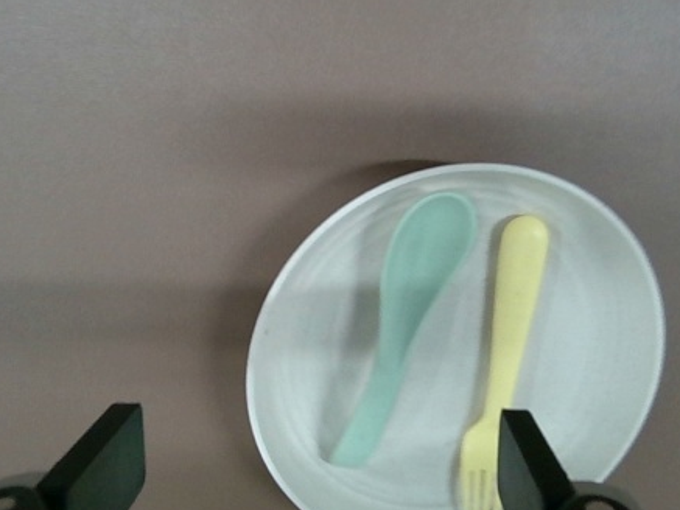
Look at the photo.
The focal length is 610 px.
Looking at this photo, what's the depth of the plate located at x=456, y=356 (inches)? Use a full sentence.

The plate located at x=456, y=356 sits 12.0 inches from the camera.

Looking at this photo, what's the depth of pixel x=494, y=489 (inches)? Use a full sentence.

Pixel x=494, y=489 sits 12.6 inches from the camera.

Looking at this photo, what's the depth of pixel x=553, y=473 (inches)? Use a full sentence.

Pixel x=553, y=473 sits 4.8 inches from the camera.

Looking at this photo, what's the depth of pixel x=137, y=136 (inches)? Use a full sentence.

Pixel x=137, y=136 sits 10.0 inches from the camera.

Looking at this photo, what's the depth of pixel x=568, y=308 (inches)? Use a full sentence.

Pixel x=568, y=308 sits 12.0 inches from the camera.

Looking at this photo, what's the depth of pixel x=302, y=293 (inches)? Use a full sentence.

Pixel x=302, y=293 sits 11.1 inches from the camera.

